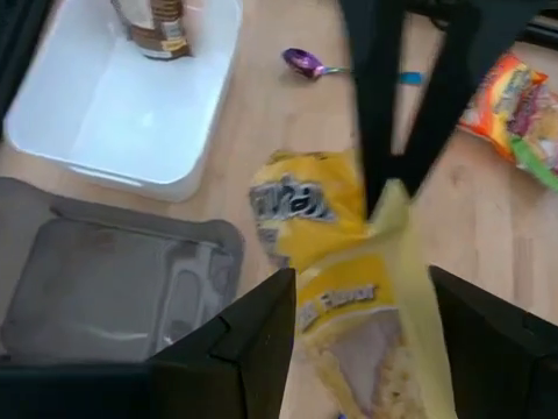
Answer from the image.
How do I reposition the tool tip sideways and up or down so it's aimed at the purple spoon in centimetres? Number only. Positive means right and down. -3.1, -7.0
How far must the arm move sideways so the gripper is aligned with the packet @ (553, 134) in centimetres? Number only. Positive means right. 25.4
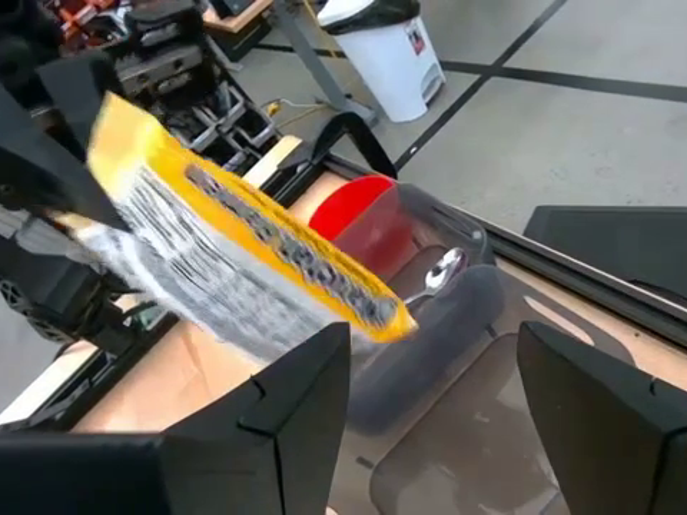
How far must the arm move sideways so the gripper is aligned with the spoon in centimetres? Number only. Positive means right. 4.4
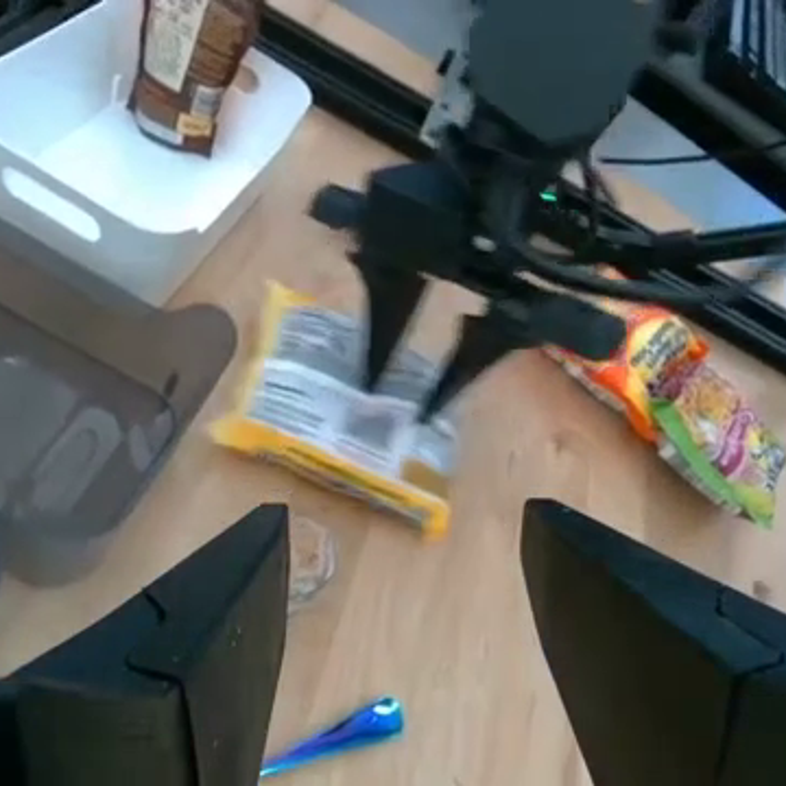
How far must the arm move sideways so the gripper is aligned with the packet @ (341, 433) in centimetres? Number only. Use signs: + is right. -0.8
